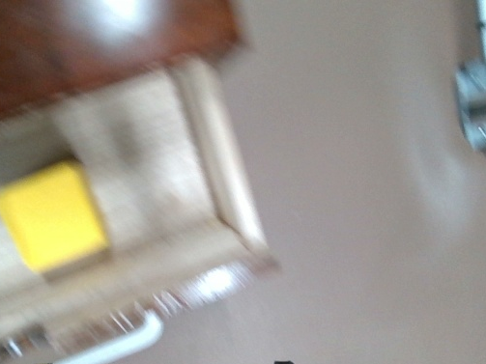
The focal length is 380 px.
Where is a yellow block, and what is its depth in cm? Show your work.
Location: (47, 211)
Edges: (32, 175), (70, 262)
Apparent span = √((70 − 32)² + (262 − 175)²) = 95 px
True span ≈ 5.5 cm
Depth = focal length × true span / apparent span = 380 × 5.5 / 95 = 22.0 cm
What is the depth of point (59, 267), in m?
0.274
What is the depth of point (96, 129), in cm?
26.0
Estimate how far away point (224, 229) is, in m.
0.272
